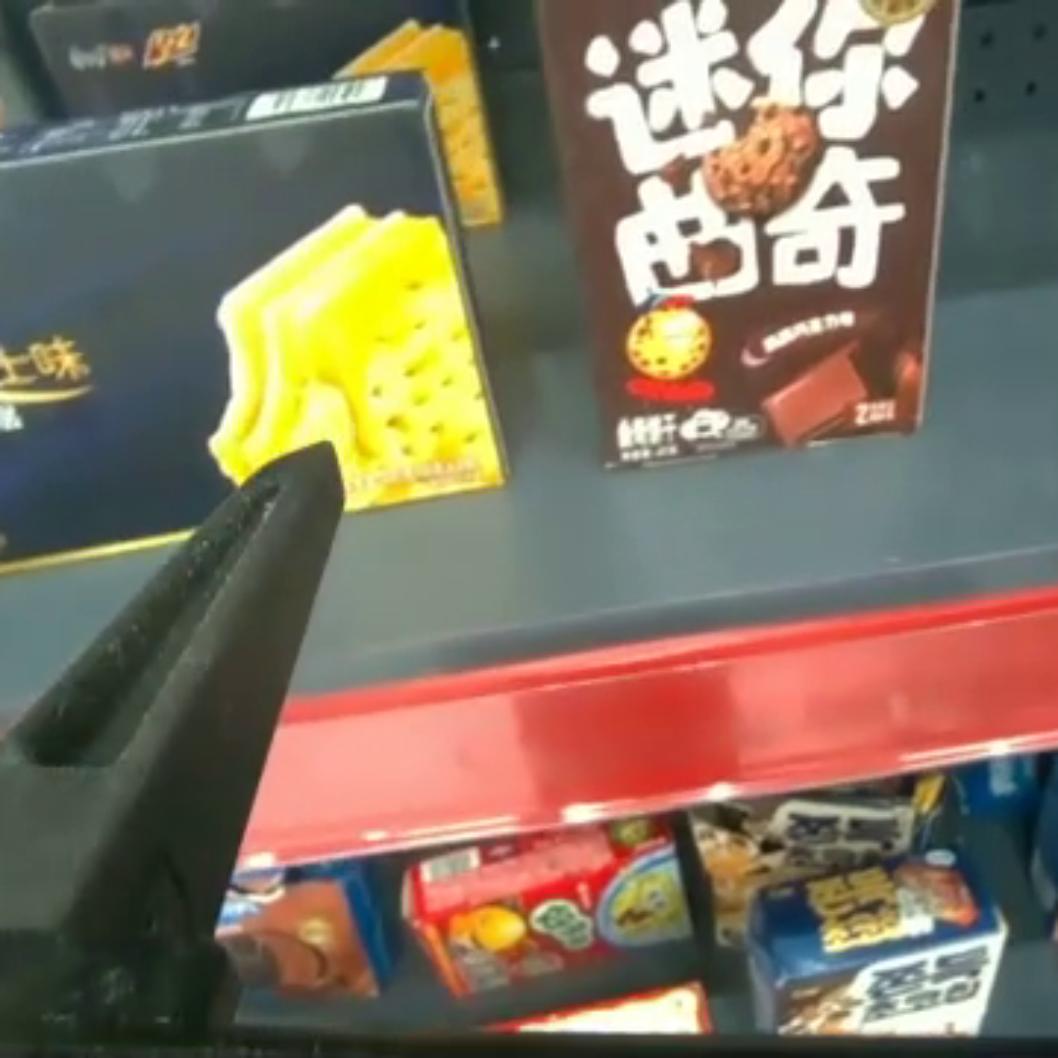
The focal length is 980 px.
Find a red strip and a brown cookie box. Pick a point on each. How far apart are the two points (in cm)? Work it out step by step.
Red strip: pixel (724, 721), depth ≈ 23.4 cm
Brown cookie box: pixel (759, 218), depth ≈ 23.5 cm
Gap across the image ≈ 12.1 cm
Depth gap = 23.5 − 23.4 = 0.1 cm
Total distance = √(gap across the image² + depth gap²) = √(12.1² + 0.1²) = 12.1 cm
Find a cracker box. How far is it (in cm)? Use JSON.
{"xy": [110, 324], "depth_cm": 23.4}
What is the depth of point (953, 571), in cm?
24.0
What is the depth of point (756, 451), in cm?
27.9
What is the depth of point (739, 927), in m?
0.57
